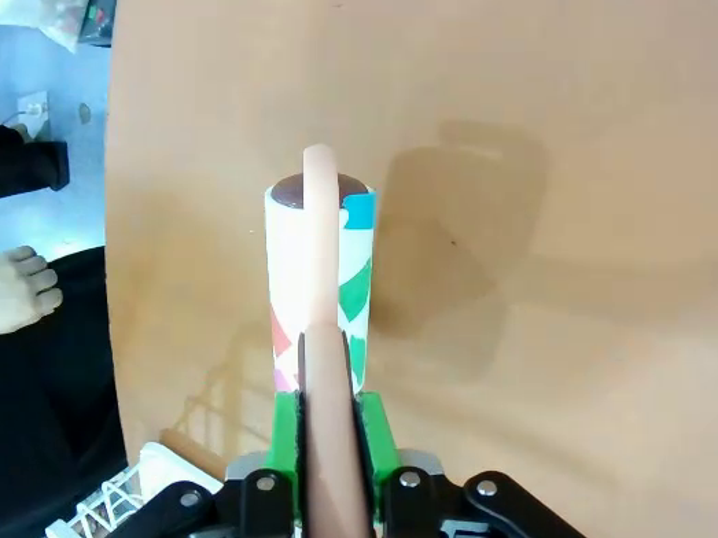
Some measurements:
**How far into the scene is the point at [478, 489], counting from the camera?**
It's roughly 0.105 m from the lens.

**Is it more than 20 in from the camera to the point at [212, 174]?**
No

